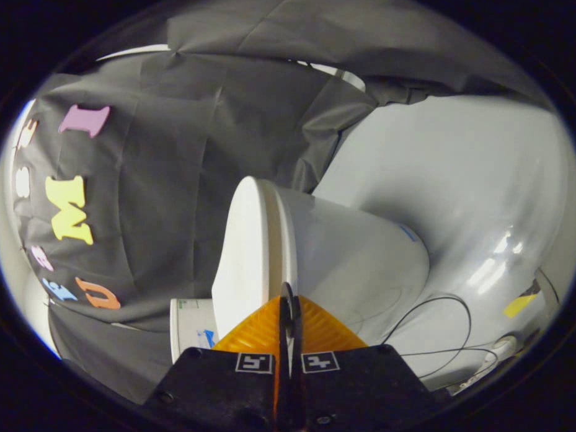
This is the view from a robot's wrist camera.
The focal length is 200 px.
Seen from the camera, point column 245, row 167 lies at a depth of 36.4 inches.
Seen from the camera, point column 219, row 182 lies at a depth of 36.0 inches.
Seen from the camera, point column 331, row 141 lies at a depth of 35.0 inches.
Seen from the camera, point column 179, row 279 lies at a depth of 41.1 inches.
